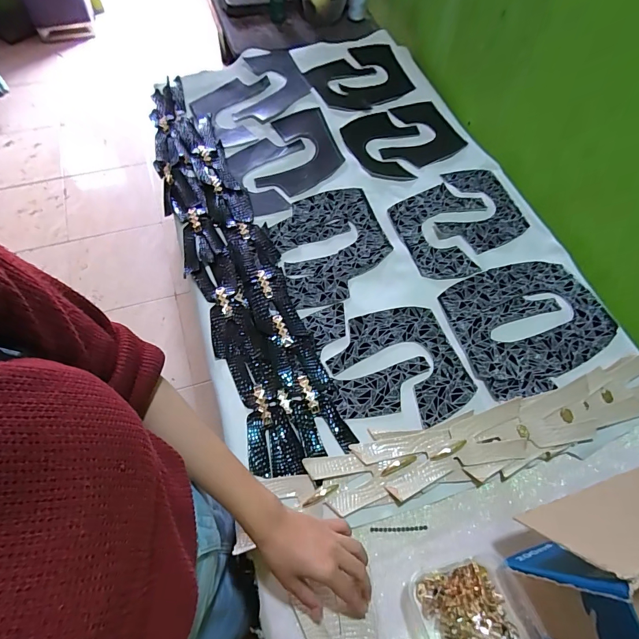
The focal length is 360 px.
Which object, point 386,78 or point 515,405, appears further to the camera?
point 386,78

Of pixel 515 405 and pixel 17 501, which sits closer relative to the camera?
pixel 17 501

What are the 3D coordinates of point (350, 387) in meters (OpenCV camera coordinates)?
(0.043, 0.104, 0.528)

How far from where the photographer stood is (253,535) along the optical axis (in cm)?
34.6

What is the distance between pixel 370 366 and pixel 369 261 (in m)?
0.19

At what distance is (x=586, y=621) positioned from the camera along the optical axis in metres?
0.30

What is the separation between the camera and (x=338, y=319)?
579 mm

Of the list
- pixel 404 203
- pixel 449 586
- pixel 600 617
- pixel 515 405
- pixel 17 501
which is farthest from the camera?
pixel 404 203

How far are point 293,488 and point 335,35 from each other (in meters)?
1.03

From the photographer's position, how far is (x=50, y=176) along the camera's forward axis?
65.53 inches

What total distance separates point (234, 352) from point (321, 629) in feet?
1.20

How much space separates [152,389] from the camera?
1.073ft

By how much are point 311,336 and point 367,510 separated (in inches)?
10.21

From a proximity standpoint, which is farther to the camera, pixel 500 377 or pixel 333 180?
pixel 333 180

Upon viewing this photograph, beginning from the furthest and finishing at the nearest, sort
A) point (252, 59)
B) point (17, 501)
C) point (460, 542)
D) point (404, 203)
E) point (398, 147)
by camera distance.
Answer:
point (252, 59), point (398, 147), point (404, 203), point (460, 542), point (17, 501)

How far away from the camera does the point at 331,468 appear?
1.506ft

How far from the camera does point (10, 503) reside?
0.14 meters

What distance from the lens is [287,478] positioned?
17.82 inches

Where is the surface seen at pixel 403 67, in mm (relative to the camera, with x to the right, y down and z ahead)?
(184, -562, 903)

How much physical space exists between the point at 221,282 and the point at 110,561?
478mm

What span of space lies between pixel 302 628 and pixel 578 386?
0.48m

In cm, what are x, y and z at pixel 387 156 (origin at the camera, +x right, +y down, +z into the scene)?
(13.1, -31.7, 77.0)

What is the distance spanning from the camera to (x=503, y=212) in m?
0.70
